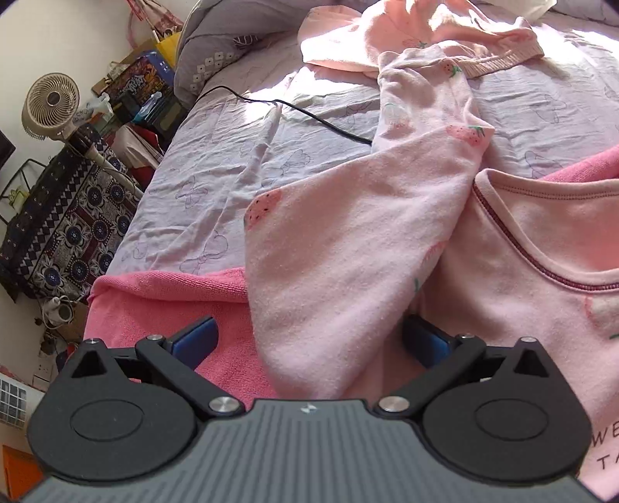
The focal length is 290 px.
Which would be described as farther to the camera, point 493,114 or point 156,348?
point 493,114

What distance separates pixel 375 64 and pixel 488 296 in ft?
0.968

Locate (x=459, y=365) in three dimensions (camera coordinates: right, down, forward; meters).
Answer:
(0.044, 0.034, 0.073)

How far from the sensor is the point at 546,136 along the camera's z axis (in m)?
0.168

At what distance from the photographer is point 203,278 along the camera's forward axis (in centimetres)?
19.7

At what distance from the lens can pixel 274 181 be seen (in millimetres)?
256

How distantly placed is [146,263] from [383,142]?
24.6cm

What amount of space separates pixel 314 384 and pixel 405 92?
0.247 m

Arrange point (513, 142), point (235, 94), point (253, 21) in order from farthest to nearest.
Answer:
1. point (253, 21)
2. point (235, 94)
3. point (513, 142)

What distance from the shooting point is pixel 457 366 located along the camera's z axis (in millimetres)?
73

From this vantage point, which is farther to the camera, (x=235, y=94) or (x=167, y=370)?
(x=235, y=94)

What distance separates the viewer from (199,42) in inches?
20.95

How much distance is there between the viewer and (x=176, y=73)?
58.5 centimetres

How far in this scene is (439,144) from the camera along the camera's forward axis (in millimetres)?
147

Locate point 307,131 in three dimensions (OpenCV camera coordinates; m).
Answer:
(-0.004, -0.126, 0.287)

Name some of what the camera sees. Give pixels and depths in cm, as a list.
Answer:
- bed (216, 155): 33.4 cm

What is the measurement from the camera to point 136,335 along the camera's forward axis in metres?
0.203

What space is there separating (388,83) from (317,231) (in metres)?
0.190
